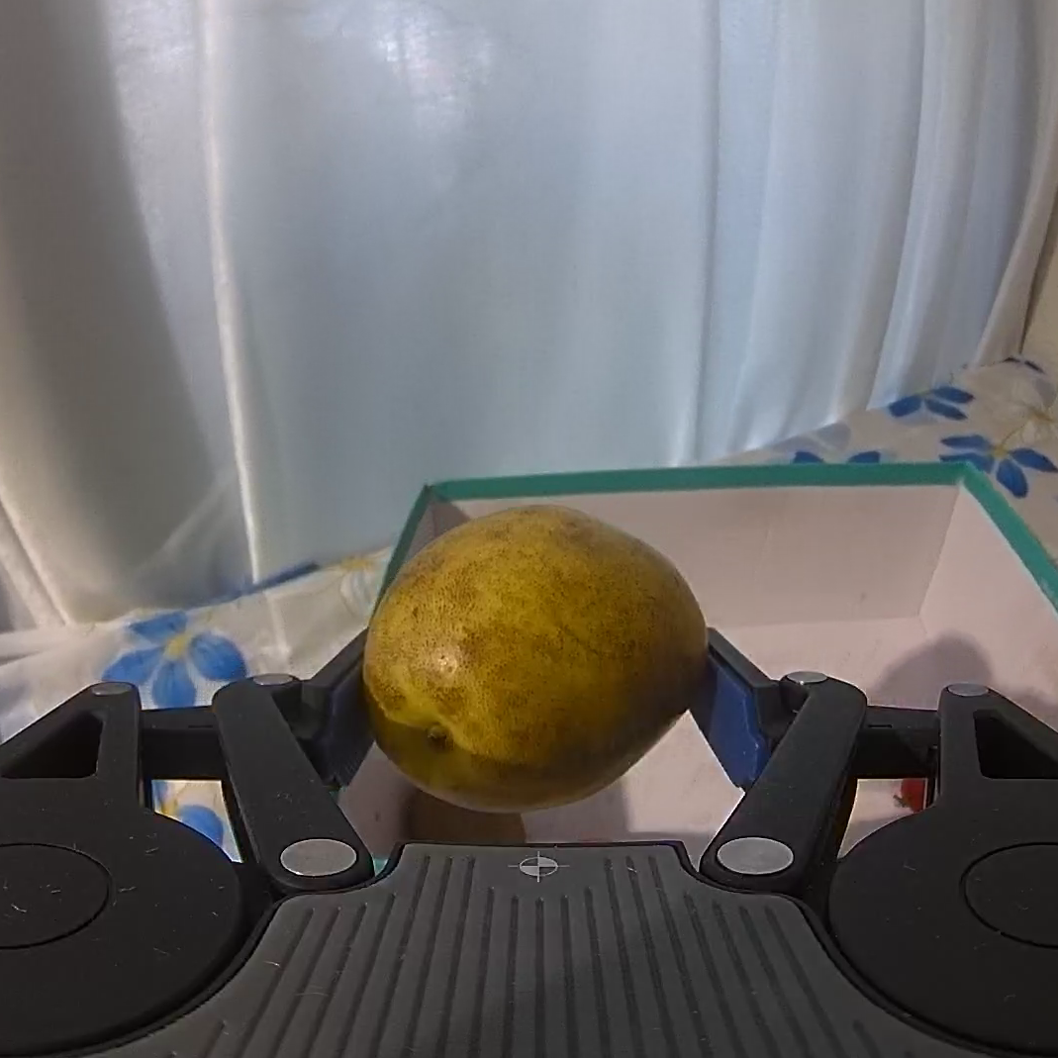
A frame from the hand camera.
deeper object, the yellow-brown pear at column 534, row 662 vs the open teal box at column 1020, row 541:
The open teal box.
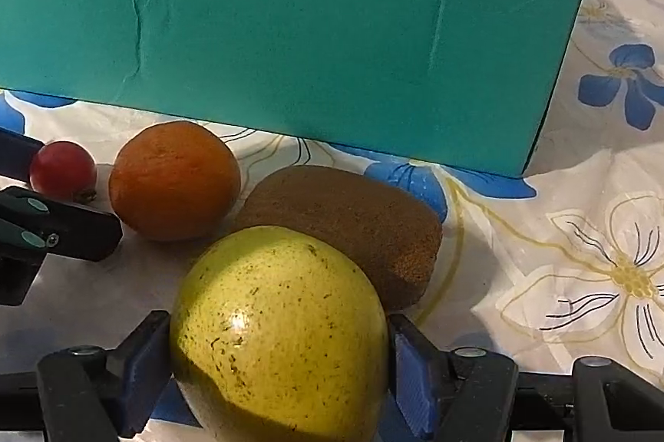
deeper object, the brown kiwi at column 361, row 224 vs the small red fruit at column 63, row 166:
The small red fruit.
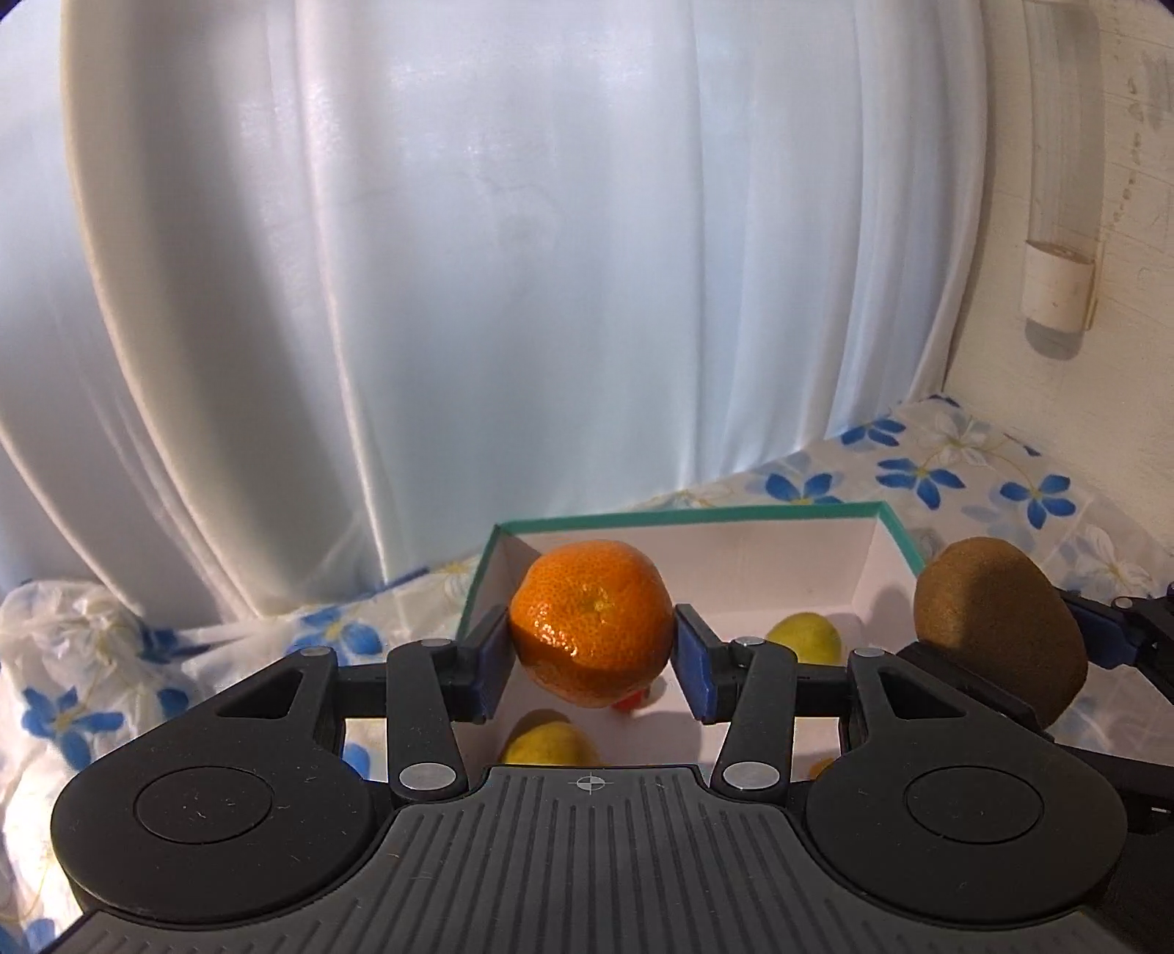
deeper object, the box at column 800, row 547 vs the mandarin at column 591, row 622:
The box.
